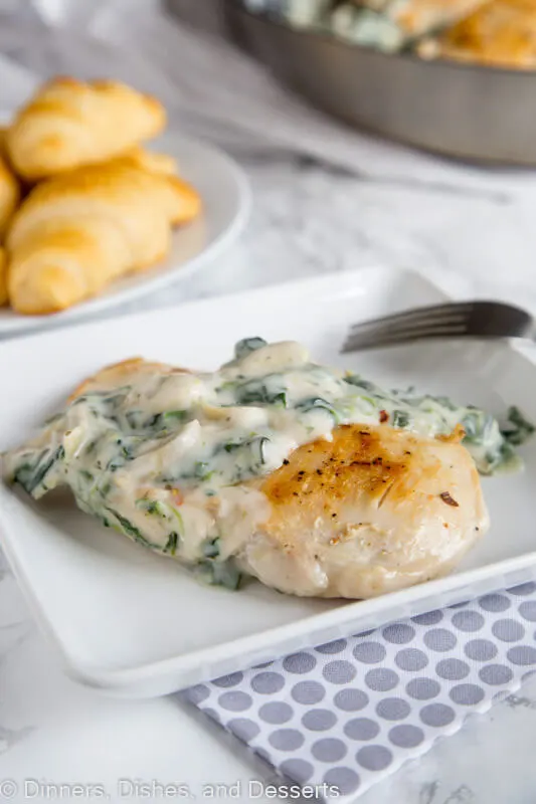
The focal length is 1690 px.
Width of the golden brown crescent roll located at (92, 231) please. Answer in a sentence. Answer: The golden brown crescent roll located at (92, 231) is approximately 5.2 cm in width.
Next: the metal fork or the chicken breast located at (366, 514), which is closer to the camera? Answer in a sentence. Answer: In the depth comparison of the metal fork and the chicken breast located at (366, 514), the closer one is the chicken breast.
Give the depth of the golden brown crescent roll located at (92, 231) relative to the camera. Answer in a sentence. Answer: From the lens, the golden brown crescent roll located at (92, 231) is about 75.9 cm away.
